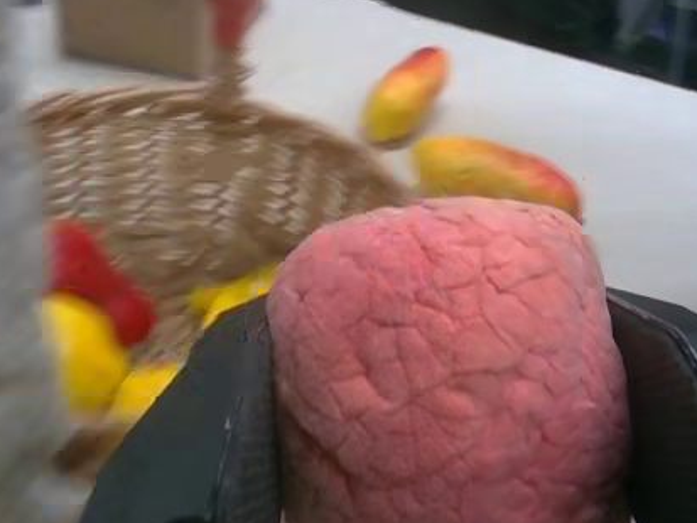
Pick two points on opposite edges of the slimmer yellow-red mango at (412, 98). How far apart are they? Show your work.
Actual size ≈ 4.6 cm
Edges: (382, 81), (430, 109)
Size in the image = √((430 - 382)² + (109 - 81)²) = 56 px
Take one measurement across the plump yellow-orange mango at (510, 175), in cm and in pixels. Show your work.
Actual size ≈ 11.2 cm
Edges: (413, 161), (575, 186)
Size in the image = √((575 - 413)² + (186 - 161)²) = 164 px
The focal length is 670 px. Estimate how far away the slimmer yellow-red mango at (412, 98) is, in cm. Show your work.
Distance from the camera = focal length × actual size / size in the image = 670 × 4.6 / 56 = 55.0 cm
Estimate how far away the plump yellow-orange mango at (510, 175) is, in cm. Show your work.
Distance from the camera = focal length × actual size / size in the image = 670 × 11.2 / 164 = 45.8 cm
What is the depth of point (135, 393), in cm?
24.8
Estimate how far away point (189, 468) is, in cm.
6.2
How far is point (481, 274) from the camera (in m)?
0.08
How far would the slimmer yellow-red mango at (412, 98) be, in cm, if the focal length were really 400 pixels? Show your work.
Distance from the camera = focal length × actual size / size in the image = 400 × 4.6 / 56 = 32.9 cm
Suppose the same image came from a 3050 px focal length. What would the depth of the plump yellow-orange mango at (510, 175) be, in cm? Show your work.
Distance from the camera = focal length × actual size / size in the image = 3050 × 11.2 / 164 = 208.3 cm
